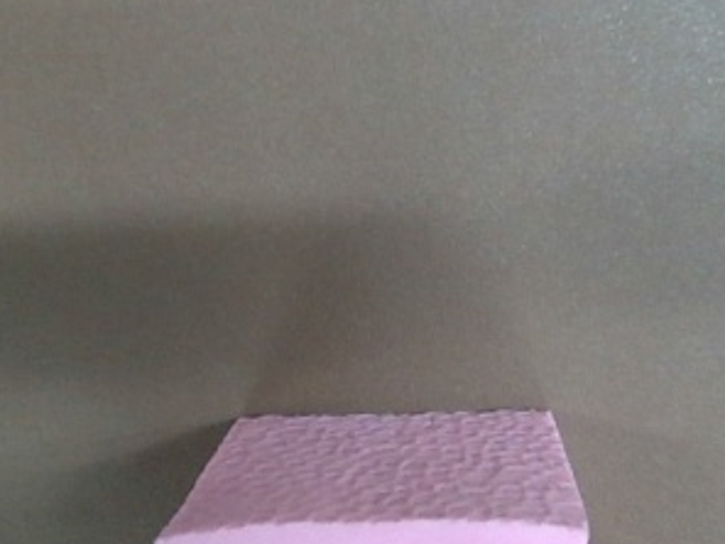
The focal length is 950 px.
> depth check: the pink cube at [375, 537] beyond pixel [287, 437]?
No
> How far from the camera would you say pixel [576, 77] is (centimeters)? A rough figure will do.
Pixel [576, 77] sits about 17 cm away.
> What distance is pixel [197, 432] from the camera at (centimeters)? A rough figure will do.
19 cm, roughly.
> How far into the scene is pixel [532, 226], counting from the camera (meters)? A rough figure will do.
Close to 0.18 m.
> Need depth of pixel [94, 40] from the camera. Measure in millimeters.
I'd estimate 179 mm.
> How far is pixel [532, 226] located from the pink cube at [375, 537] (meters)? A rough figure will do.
Approximately 0.08 m.
